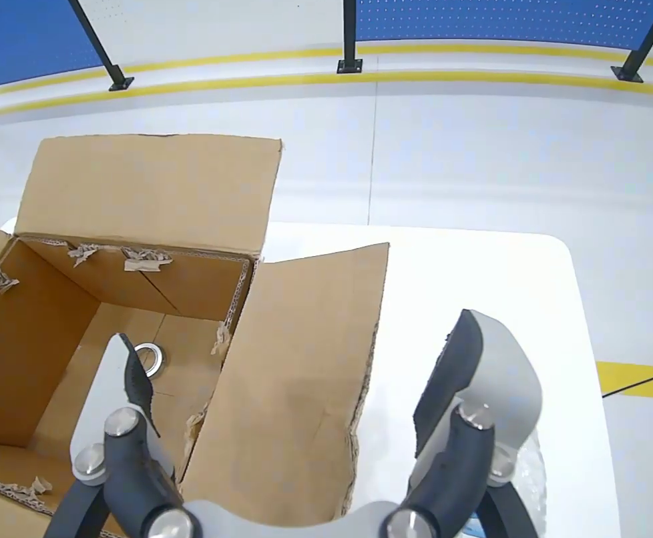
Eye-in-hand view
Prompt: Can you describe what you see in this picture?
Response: An open cardboard box with a ring-shaped object inside sits on a white table, with my two gripper fingers in the foreground and a pale floor with yellow stripes beyond.

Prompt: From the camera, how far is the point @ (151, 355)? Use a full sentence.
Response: The estimated depth of the point @ (151, 355) from the camera is 41.6 centimetres.

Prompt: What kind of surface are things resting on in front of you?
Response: They are resting on a smooth white table with rounded corners.

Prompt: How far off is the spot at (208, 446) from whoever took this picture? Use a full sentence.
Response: The spot at (208, 446) sits 21.2 centimetres from the camera.

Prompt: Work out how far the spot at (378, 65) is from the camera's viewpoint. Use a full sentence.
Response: Measured from the camera, the spot at (378, 65) is 190.8 centimetres away.

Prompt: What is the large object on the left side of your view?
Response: An open cardboard box

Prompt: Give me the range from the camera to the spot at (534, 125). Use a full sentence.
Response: From the look of it, the spot at (534, 125) is 158.1 centimetres from the camera.

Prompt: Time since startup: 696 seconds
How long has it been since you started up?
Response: It has been 696 seconds since I started up.

